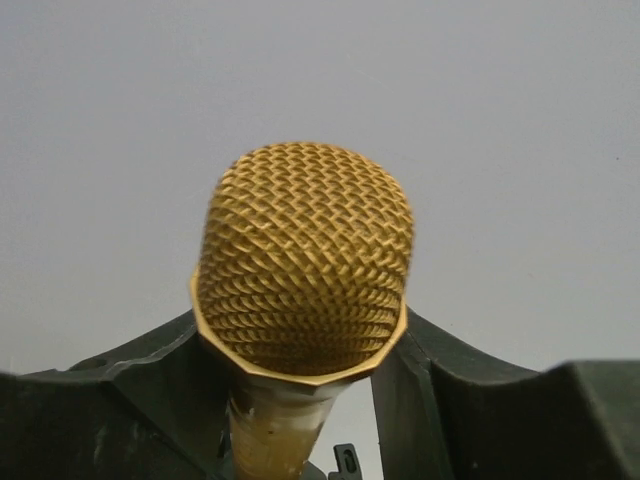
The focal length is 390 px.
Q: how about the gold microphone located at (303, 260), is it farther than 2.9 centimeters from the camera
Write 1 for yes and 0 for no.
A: 1
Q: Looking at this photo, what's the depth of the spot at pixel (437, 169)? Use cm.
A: Around 26.6 centimeters
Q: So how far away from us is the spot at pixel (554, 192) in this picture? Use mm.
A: Around 271 millimeters
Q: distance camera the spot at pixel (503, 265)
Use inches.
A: Around 11.7 inches
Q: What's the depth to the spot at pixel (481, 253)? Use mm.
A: Around 294 millimeters
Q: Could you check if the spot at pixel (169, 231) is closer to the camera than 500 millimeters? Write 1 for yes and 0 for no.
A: 1
